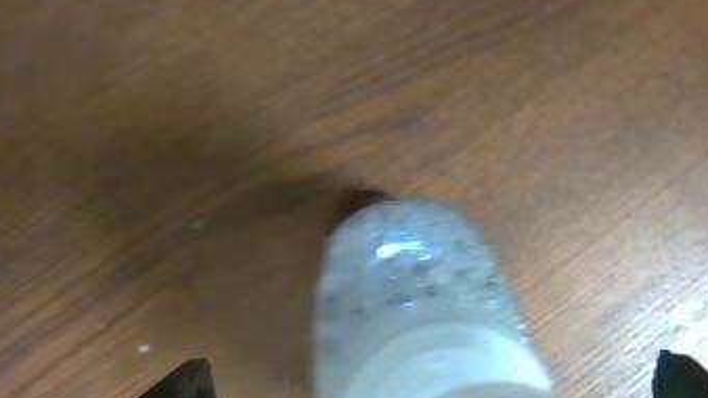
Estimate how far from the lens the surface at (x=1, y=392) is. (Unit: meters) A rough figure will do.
0.24 m

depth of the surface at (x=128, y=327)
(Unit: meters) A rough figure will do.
0.24 m

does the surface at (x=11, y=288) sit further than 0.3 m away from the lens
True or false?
False

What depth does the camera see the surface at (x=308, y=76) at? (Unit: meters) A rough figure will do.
0.24 m

